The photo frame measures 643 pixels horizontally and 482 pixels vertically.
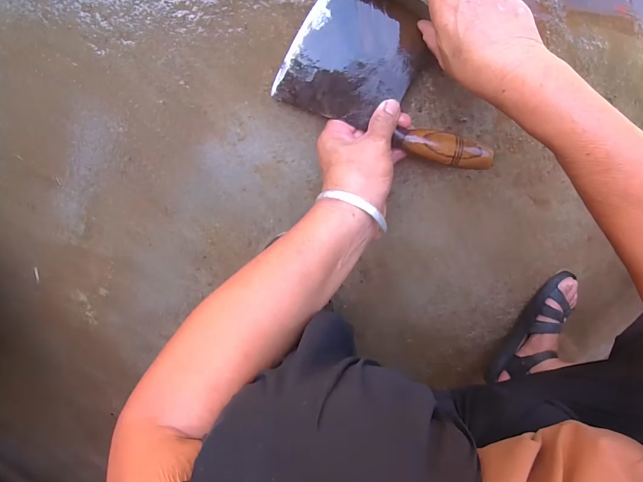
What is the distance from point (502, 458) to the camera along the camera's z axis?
6.46 inches

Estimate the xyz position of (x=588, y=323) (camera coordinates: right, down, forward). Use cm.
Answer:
(52.5, 16.2, 57.7)

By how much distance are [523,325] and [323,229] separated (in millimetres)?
444

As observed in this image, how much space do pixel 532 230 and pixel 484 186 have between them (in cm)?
11.8

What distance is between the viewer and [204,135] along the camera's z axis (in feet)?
1.136

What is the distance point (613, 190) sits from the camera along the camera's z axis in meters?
0.165

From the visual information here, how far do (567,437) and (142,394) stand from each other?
0.273 meters

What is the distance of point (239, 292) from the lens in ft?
0.790

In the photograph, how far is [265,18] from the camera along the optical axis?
0.294m

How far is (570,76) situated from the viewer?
0.576ft

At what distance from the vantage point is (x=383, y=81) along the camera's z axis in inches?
12.49

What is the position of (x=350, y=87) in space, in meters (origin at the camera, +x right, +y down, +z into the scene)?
(0.023, -0.142, 0.320)

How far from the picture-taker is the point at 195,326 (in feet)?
0.745

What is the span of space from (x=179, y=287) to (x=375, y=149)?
29.6 centimetres

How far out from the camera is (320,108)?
1.077 ft

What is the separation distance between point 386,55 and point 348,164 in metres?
0.120

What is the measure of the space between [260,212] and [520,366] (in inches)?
17.95

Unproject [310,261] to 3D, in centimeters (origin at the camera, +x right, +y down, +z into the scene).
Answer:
(-0.8, 1.4, 26.0)
